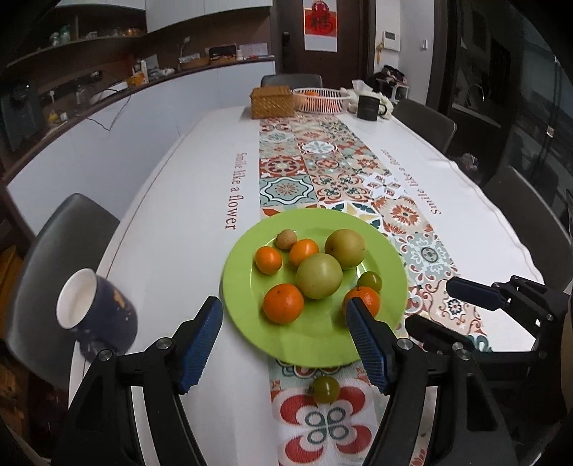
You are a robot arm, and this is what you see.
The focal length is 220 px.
Please report the distance between the lens and the small green fruit at column 324, row 389. Report lengths in meters. Format: JSON

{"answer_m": 0.161}

The green plate at column 315, row 341 and the black mug at column 369, row 107: which is further from the camera? Format: JSON

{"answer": "black mug"}

How much distance separates the camera from the wicker box at column 272, row 102 in meters? Format: JSON

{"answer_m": 0.674}

Compare the spot at column 120, row 346 with the white basket at column 321, row 99: which one is closer to the camera? Format: JSON

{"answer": "spot at column 120, row 346"}

Where along the depth axis is the spot at column 313, row 150, counting from the camera in meters? Format: JSON

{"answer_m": 0.511}

closer one? the spot at column 328, row 341 / the spot at column 108, row 169
Format: JSON

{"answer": "spot at column 328, row 341"}

Find the distance between the spot at column 416, row 277 and the camera. Report lengths in meters. Format: JSON

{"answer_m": 0.258}

